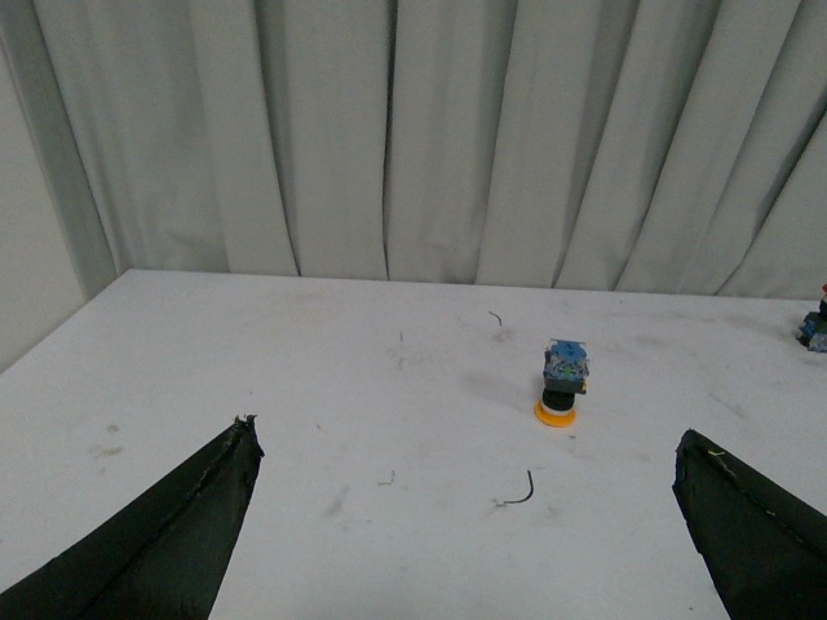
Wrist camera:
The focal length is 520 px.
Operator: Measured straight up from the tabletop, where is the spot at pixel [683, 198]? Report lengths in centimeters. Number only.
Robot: 14.8
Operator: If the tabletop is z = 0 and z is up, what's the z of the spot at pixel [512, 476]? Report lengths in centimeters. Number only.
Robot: 0.0
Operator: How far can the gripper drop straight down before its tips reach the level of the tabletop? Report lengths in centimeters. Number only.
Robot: 25.8
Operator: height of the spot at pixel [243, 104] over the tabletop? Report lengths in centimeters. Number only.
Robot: 23.3
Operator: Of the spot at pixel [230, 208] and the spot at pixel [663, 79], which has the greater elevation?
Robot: spot at pixel [663, 79]
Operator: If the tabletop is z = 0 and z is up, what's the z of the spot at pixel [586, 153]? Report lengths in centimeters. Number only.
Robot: 19.3
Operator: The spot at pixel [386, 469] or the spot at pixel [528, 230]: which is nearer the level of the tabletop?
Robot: spot at pixel [386, 469]
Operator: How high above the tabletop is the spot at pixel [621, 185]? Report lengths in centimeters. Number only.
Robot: 15.7
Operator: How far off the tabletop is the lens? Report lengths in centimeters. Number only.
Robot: 32.8
